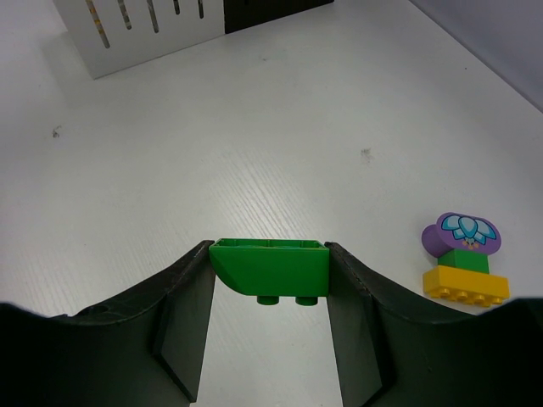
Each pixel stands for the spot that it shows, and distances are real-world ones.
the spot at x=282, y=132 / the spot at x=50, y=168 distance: 26 cm.
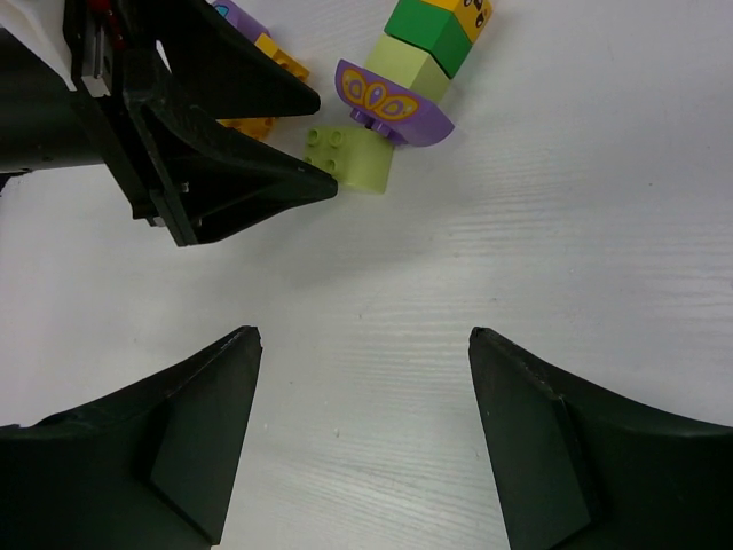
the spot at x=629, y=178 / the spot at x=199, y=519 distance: 20 cm.
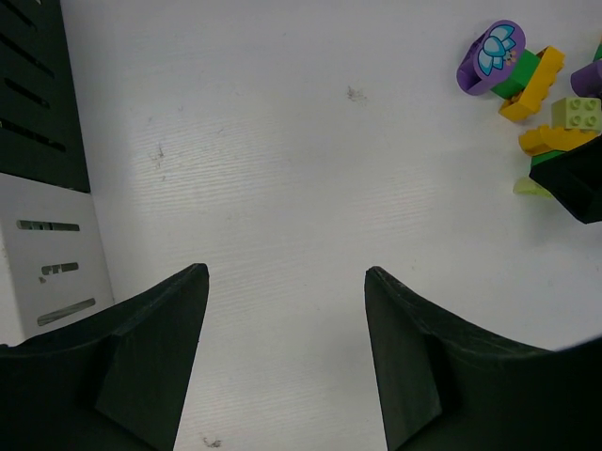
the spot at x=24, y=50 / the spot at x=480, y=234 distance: 42 cm.
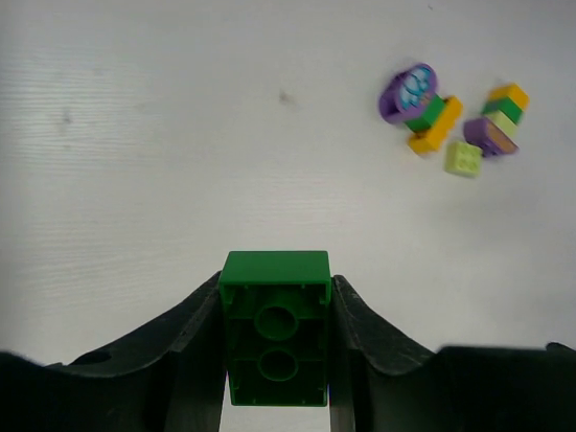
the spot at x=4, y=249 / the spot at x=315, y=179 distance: 27 cm.
